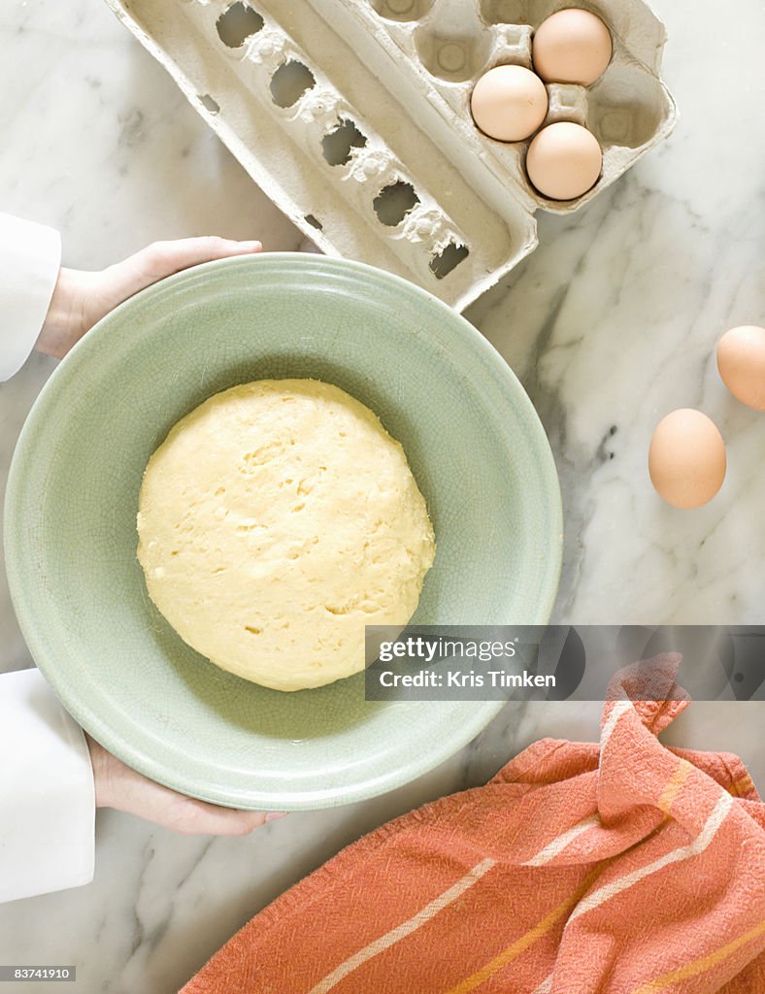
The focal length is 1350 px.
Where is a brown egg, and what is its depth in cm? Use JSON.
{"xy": [686, 458], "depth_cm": 78.9}
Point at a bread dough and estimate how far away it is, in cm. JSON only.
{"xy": [282, 532], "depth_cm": 71.6}
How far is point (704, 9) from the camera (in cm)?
82.7
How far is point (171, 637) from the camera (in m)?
0.76
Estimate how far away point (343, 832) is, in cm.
84.1
